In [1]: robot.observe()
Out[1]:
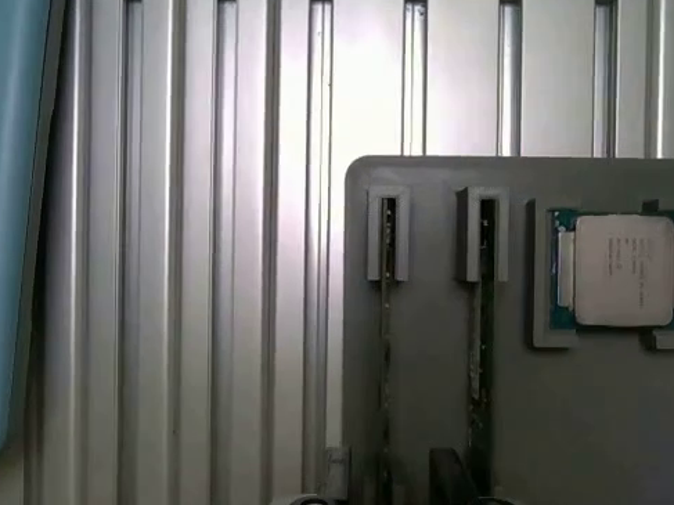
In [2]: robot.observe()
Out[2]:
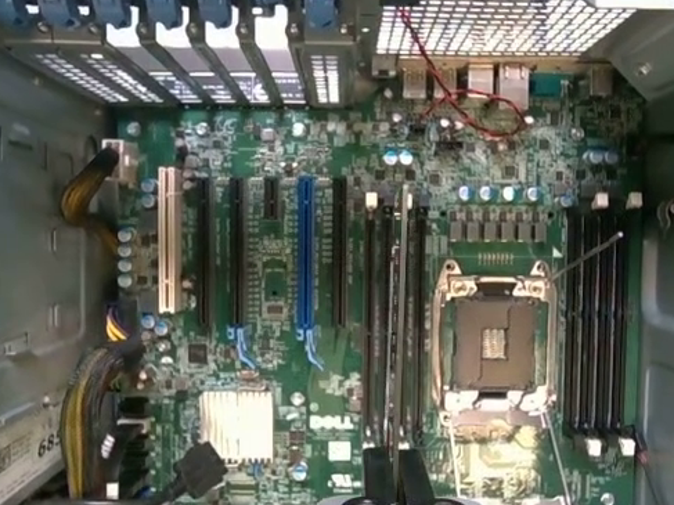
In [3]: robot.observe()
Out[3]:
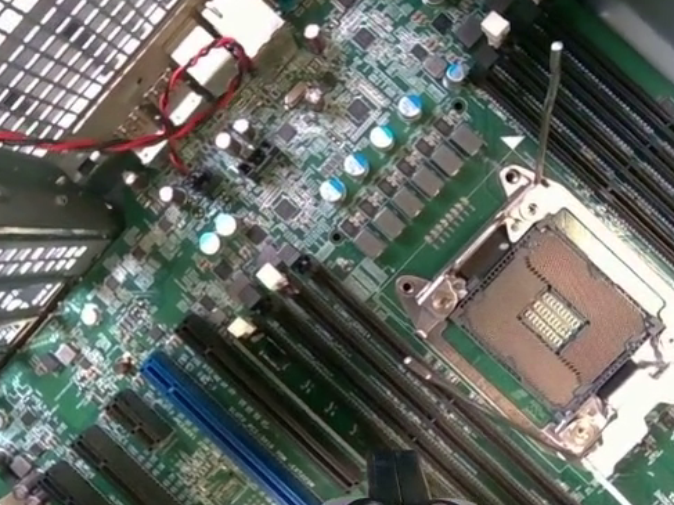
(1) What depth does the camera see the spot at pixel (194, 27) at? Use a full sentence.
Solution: The range from the camera to the spot at pixel (194, 27) is 18.1 centimetres.
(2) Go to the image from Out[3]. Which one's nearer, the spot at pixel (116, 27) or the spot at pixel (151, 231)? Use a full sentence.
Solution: Of the spot at pixel (116, 27) and the spot at pixel (151, 231), the shallower in depth is the spot at pixel (116, 27).
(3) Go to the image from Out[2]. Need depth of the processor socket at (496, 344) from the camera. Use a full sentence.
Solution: Relative to the camera, the processor socket at (496, 344) sits at a depth of 33.5 centimetres.
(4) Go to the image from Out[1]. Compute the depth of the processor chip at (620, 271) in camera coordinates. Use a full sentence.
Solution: The depth at the processor chip at (620, 271) is 20.2 centimetres.
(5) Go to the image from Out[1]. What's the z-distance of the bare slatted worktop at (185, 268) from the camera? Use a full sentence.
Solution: Along the camera's viewing axis, the bare slatted worktop at (185, 268) is 23.3 centimetres out.
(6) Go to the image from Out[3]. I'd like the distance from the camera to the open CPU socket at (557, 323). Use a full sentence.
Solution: The open CPU socket at (557, 323) appears at a camera distance of 20.1 centimetres.
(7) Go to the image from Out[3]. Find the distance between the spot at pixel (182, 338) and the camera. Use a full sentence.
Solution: The camera sees the spot at pixel (182, 338) at a depth of 20.5 centimetres.
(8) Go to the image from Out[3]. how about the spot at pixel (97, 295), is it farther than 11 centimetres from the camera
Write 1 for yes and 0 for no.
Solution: 1
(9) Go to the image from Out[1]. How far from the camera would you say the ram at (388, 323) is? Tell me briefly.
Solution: The ram at (388, 323) sits 21.2 centimetres from the camera.
